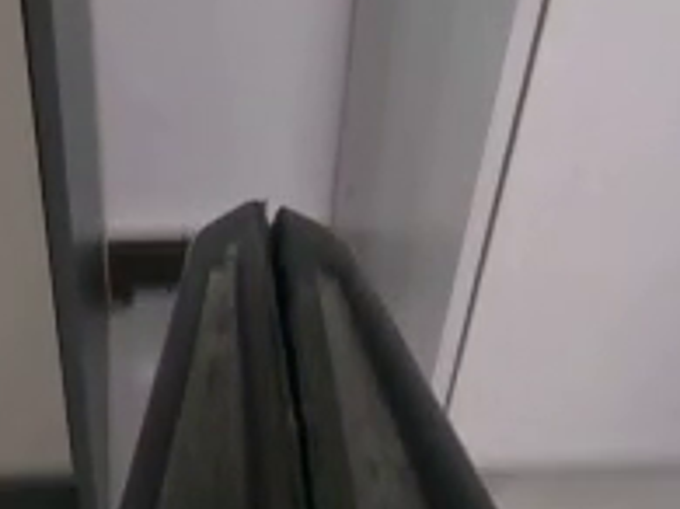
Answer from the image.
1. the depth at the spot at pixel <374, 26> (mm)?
Roughly 569 mm
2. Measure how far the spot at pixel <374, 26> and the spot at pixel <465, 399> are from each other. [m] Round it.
Roughly 0.19 m
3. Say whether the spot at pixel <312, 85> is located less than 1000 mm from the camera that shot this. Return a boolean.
True
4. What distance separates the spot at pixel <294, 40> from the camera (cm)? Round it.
Roughly 63 cm
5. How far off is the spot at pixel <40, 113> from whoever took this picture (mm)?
Roughly 361 mm
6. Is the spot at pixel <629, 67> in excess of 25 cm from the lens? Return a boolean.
True
